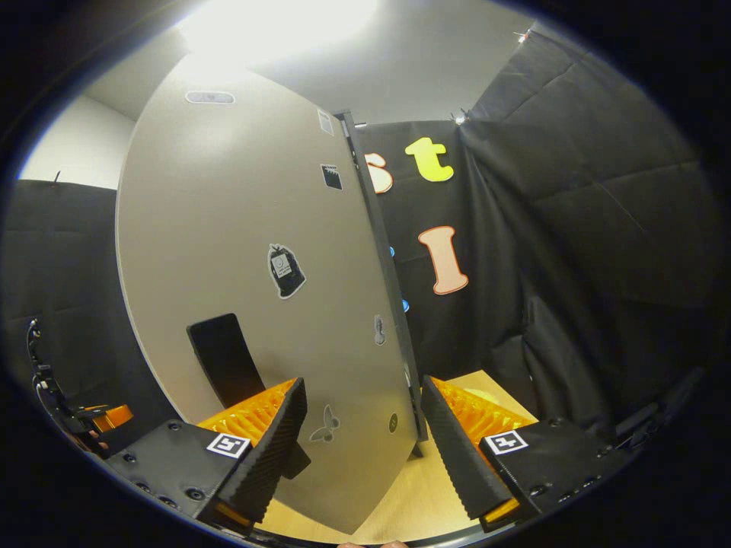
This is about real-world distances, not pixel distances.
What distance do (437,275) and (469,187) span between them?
526 millimetres

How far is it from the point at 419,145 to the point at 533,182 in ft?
1.958

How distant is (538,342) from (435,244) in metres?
0.713

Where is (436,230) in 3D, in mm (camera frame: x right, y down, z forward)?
(312, -218, 1022)

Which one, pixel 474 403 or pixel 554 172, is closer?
pixel 474 403

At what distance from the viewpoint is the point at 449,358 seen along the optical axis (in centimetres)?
102.5

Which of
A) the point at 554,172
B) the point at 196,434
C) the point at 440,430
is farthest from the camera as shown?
the point at 554,172

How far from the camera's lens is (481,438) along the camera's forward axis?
0.219 feet

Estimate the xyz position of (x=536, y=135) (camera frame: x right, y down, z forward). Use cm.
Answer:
(57.7, -53.6, 54.2)

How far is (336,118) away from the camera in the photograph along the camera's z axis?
0.404 metres

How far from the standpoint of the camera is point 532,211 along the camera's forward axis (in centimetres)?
75.4

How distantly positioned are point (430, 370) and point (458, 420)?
41.11 inches

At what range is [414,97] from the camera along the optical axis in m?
1.044

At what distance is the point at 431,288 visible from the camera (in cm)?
101.3

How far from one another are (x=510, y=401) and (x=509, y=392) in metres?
0.433

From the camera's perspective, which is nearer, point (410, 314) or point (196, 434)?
point (196, 434)

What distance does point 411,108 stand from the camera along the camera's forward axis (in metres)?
1.045

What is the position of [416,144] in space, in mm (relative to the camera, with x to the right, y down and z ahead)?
(251, -725, 1030)

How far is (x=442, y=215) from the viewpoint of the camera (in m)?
1.029

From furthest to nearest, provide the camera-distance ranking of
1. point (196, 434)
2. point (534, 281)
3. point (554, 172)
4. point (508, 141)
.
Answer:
point (534, 281)
point (508, 141)
point (554, 172)
point (196, 434)

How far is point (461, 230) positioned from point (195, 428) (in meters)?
1.139

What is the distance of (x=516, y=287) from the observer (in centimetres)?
98.1

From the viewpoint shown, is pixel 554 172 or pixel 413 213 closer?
pixel 554 172
